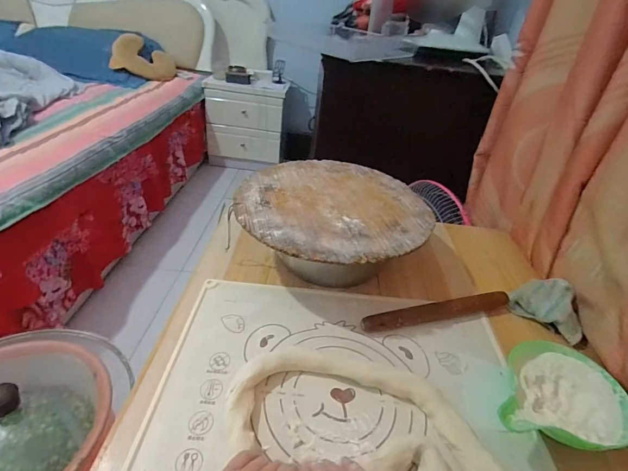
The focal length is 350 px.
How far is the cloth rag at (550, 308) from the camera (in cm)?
64.1
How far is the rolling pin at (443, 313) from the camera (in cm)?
61.2
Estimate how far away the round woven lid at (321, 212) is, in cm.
66.2
